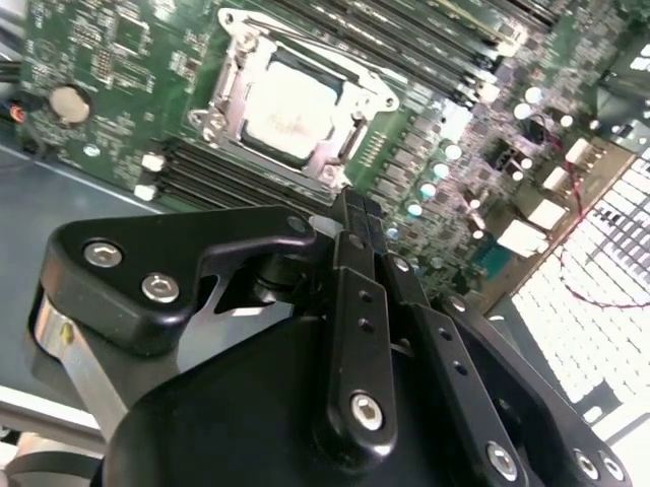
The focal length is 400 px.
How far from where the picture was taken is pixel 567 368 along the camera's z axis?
18.7 cm

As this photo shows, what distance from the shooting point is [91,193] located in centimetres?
24.1

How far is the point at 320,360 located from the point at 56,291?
4.8 cm

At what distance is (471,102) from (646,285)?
115mm

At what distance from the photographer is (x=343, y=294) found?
88 millimetres

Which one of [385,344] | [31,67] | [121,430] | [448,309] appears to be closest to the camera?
[121,430]

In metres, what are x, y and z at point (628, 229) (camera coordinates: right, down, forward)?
(0.142, -0.005, 0.186)

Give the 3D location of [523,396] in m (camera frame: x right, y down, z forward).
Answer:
(0.046, 0.036, 0.092)

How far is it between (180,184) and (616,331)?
23.9 cm

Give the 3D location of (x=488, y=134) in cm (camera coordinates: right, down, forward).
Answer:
(9.4, -6.1, 22.9)

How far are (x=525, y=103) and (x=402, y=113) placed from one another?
0.212 feet

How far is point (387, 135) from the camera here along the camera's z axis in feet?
0.760

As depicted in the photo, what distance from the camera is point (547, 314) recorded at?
0.692 ft

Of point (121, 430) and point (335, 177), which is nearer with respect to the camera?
point (121, 430)

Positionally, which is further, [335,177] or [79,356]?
[335,177]

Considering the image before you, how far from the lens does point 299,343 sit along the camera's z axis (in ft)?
0.261

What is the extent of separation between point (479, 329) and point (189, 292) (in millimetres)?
78

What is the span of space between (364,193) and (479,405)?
0.186 metres

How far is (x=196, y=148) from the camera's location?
237 millimetres

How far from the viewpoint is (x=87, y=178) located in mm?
248

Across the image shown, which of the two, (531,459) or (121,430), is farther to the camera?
(531,459)

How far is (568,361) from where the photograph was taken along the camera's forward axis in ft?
0.616

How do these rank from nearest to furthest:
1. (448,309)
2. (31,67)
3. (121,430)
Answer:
(121,430), (448,309), (31,67)
